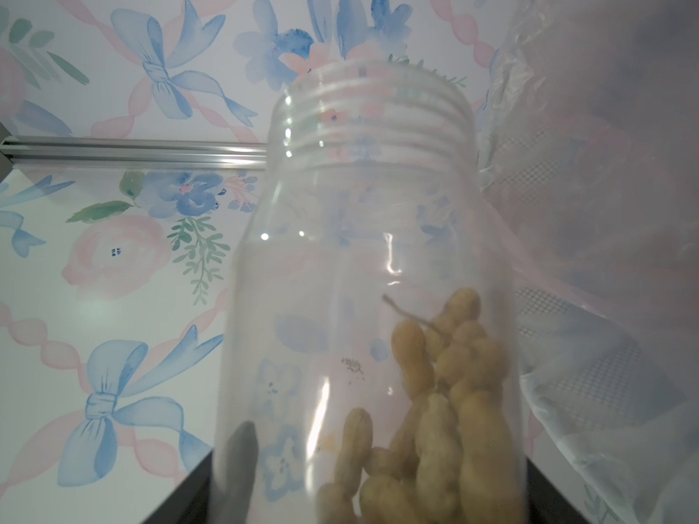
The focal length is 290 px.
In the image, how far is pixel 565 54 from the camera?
0.159 meters

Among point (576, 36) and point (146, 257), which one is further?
point (146, 257)

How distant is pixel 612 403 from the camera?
13.3 centimetres

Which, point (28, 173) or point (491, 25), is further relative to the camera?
point (28, 173)

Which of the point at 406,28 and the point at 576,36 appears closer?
the point at 576,36

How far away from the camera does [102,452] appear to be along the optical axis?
0.320 metres

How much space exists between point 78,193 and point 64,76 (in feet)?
0.540

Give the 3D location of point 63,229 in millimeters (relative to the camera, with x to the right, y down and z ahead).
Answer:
(-437, -46, 478)

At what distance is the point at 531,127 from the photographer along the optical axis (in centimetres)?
18.4

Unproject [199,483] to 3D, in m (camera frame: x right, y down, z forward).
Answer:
(-0.034, 0.047, 0.067)

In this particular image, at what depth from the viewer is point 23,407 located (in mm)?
339

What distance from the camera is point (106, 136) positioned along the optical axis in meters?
0.548

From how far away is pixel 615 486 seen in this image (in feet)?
0.368

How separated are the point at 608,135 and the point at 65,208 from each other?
700mm

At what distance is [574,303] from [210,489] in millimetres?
191

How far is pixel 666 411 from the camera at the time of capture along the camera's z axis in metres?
0.120

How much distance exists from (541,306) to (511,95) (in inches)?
4.98

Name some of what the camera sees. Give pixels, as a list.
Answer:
- held jar (361, 217)
